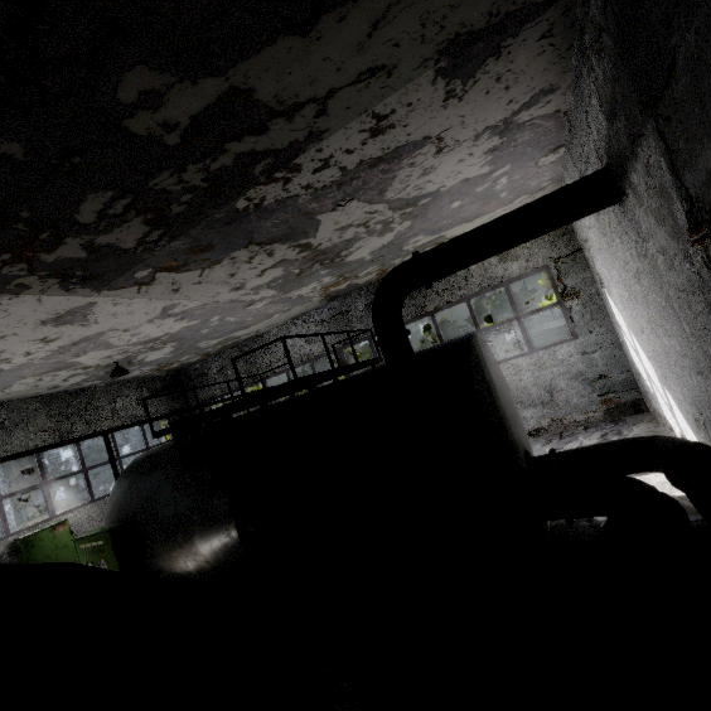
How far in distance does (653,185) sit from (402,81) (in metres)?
3.17

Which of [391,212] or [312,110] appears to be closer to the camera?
[312,110]

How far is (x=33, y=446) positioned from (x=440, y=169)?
15.8 metres

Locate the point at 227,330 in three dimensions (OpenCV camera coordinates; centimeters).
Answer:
(-468, -93, 1483)

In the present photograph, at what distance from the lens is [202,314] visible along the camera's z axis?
11.7 m

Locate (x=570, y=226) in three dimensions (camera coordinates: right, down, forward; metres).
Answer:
(6.55, -3.95, 12.02)

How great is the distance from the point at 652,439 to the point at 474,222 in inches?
301

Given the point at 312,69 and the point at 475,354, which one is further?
the point at 475,354

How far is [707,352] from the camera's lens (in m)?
4.88

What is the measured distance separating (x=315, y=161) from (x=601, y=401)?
1104 cm

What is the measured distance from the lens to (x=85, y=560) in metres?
8.65

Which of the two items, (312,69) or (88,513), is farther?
(88,513)

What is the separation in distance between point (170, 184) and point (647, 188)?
5.97 meters

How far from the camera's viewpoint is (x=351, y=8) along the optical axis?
3613 mm

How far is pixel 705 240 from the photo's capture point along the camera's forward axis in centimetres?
372

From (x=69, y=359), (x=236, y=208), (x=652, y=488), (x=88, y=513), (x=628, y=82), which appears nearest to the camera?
(x=628, y=82)

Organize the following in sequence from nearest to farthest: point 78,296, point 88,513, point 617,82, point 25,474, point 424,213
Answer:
point 617,82 < point 78,296 < point 424,213 < point 88,513 < point 25,474

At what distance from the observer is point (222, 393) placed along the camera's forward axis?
18849mm

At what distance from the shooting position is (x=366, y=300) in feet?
49.9

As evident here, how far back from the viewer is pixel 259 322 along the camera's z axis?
15152 millimetres

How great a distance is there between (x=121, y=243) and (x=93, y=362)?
26.8ft

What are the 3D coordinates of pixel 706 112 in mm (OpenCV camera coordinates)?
(2593, -1795, 2863)

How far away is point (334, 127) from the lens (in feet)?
17.3
